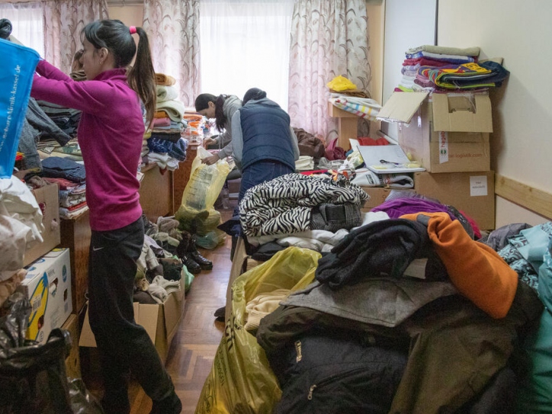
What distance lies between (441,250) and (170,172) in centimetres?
319

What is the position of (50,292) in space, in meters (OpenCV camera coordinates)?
(-0.76, 0.29, 1.82)

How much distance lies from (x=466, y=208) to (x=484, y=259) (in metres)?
1.60

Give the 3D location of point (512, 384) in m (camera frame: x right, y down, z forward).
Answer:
(0.54, 0.41, 1.22)

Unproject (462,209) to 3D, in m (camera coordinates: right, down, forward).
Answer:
(0.98, 0.01, 2.82)

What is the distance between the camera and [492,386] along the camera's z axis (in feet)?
3.97

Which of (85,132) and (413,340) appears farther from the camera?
(85,132)

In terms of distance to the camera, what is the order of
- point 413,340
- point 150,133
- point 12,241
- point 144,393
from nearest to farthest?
point 12,241 < point 413,340 < point 144,393 < point 150,133

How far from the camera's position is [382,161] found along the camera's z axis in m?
3.22

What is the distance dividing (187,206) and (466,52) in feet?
7.31

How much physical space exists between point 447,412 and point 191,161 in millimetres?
3580

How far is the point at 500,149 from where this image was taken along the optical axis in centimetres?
274

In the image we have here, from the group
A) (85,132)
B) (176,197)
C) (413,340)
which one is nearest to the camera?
(413,340)

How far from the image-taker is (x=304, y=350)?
138 cm

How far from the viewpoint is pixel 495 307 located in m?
1.29

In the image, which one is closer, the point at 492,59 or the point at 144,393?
the point at 144,393

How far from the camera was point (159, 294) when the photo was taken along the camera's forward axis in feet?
7.82

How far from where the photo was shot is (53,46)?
17.7 ft

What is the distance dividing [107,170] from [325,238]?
0.82 m

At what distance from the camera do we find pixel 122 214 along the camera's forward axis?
173cm

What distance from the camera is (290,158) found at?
2.84m

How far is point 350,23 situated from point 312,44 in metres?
0.42

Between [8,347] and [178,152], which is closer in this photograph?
[8,347]
